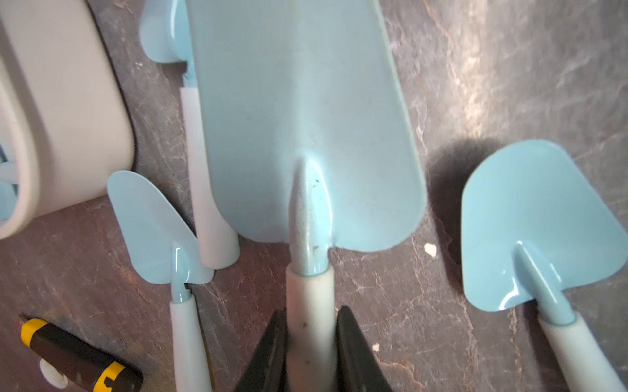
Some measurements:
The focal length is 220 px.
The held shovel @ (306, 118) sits 7.8cm from the camera.
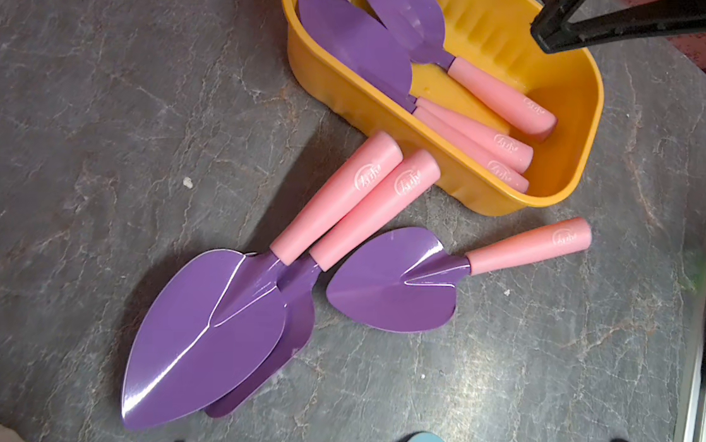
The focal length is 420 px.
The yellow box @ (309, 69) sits 29.6cm from the camera.
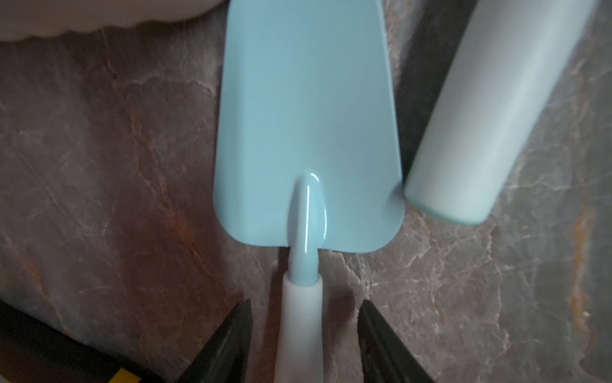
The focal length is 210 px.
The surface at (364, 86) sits 7.8cm from the camera.
